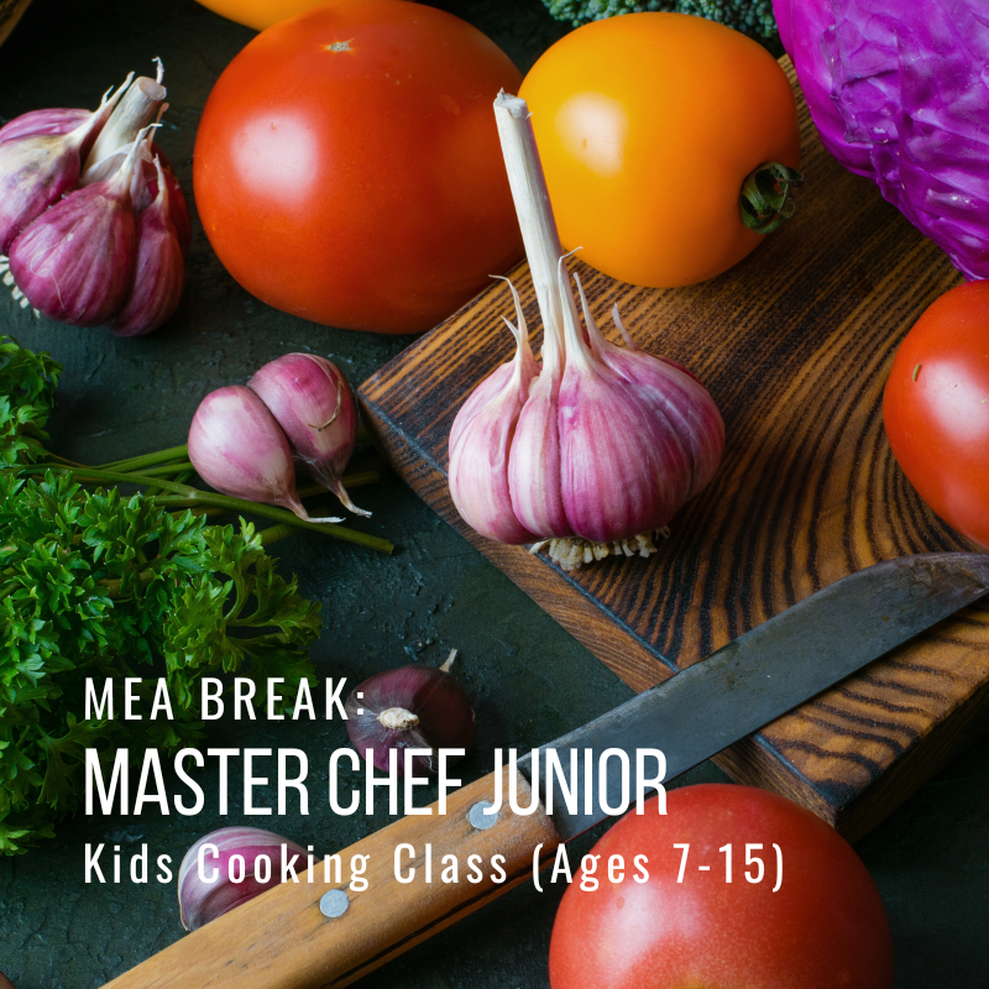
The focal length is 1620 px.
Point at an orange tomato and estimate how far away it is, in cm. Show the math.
Position in the image: (657, 142)
Opposite edges: (652, 283), (664, 14)
Span in the image = √((664 − 652)² + (283 − 14)²) = 269 px
Actual span ≈ 5.8 cm
Distance from the camera = focal length × actual span ÷ span in the image = 1620 × 5.8 ÷ 269 = 34.9 cm
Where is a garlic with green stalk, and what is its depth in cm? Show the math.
Position in the image: (575, 412)
Opposite edges: (512, 97), (605, 553)
Span in the image = √((605 − 512)² + (553 − 97)²) = 465 px
Actual span ≈ 9.2 cm
Distance from the camera = focal length × actual span ÷ span in the image = 1620 × 9.2 ÷ 465 = 32.1 cm
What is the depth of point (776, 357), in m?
0.36
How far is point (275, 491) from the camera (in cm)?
36.2
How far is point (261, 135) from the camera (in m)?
0.37
